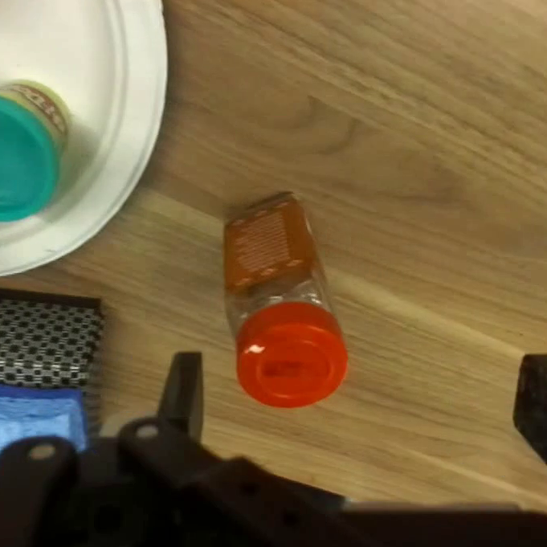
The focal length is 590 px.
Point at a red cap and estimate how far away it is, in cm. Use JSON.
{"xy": [291, 354], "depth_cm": 22.3}
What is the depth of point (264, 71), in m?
0.267
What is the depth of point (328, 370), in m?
0.228
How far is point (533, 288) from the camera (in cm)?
34.4
